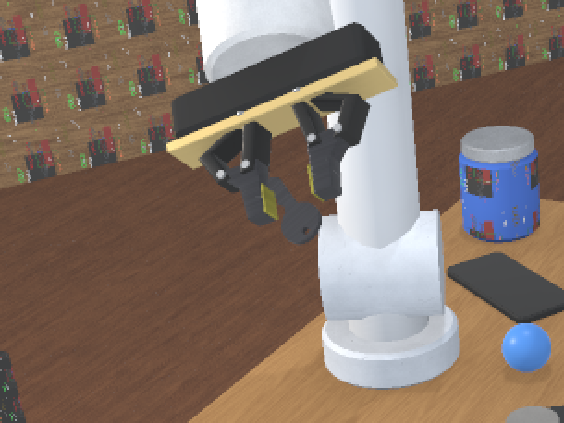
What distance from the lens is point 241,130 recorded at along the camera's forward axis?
2.241 ft

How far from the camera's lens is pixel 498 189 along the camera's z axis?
51.42 inches

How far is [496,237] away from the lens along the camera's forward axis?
1.328m

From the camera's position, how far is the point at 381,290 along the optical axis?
1062 millimetres

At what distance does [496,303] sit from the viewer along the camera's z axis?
3.909 feet

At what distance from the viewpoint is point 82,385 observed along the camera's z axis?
292.9cm
